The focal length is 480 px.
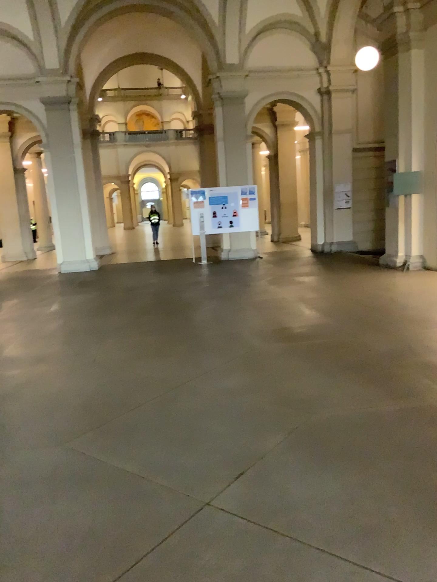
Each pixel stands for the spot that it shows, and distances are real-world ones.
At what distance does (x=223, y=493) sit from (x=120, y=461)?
0.68 m

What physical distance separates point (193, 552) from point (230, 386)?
184 centimetres

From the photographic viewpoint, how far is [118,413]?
338 centimetres

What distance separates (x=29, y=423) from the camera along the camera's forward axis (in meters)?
3.33

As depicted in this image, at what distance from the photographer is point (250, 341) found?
4.88 metres

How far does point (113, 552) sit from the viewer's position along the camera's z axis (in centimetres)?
200

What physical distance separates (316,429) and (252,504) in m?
0.85

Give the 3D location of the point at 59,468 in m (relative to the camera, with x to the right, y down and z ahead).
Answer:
(-0.88, 1.03, 2.70)

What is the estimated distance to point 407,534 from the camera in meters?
2.02

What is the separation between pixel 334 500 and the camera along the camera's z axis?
7.43 feet

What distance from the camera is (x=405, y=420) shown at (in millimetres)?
3025

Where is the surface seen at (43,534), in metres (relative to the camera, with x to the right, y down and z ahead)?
(-0.77, 1.11, 2.15)

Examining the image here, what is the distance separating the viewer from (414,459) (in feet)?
8.45

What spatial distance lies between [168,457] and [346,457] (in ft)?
3.24

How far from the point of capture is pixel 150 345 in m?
4.87

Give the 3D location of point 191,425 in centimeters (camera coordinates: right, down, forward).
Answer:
(-17, 92, 315)
